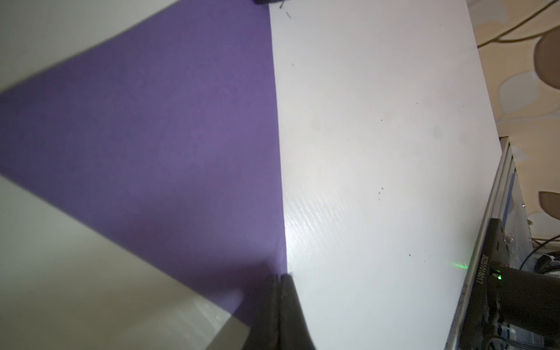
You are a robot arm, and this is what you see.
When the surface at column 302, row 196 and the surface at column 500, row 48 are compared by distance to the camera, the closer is the surface at column 302, row 196.
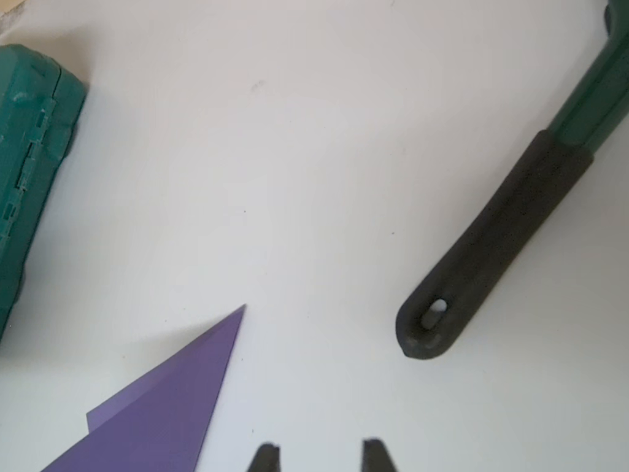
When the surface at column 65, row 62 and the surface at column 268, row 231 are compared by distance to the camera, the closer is the surface at column 268, row 231.
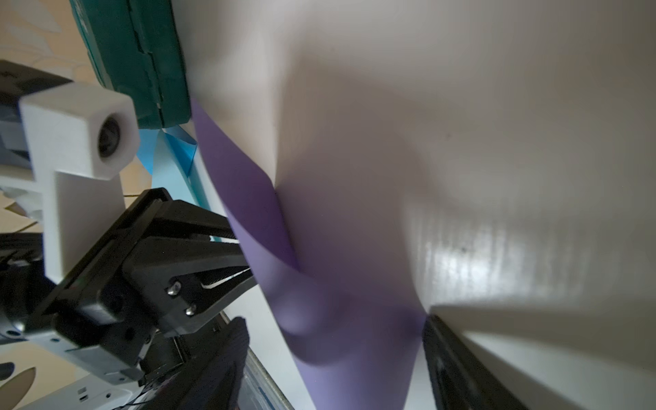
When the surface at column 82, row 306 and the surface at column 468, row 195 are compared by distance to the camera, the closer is the surface at column 468, row 195.
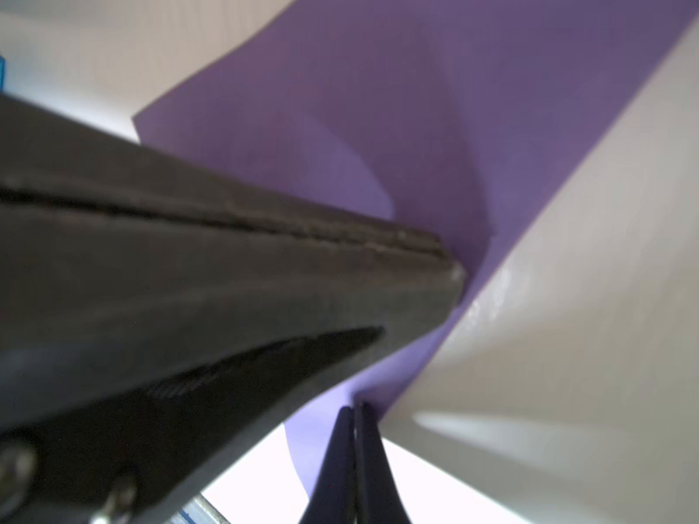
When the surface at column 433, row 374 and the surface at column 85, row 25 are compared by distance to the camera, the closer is the surface at column 433, row 374.
